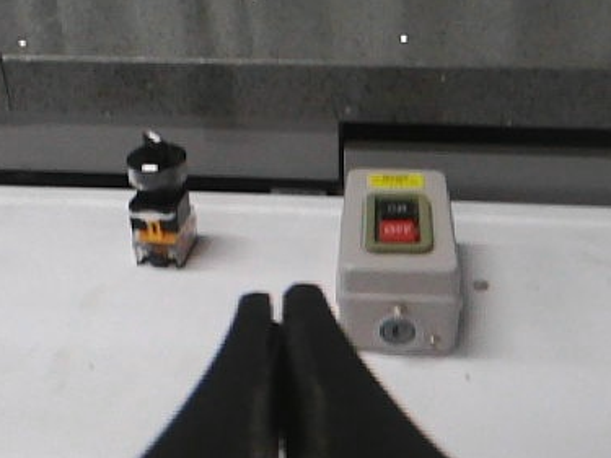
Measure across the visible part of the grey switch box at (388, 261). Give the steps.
True size ≈ 5.6 cm
Edges: (339, 261), (458, 261)
Size in pixels = 458 − 339 = 119 px
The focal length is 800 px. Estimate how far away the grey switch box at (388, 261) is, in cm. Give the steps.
Depth = focal length × true size ÷ size in pixels = 800 × 5.6 ÷ 119 = 37.6 cm
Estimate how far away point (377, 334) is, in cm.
39.0
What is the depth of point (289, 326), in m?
0.098
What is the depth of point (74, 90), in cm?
53.0
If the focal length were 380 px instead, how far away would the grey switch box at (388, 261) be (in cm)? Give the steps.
Depth = focal length × true size ÷ size in pixels = 380 × 5.6 ÷ 119 = 17.9 cm
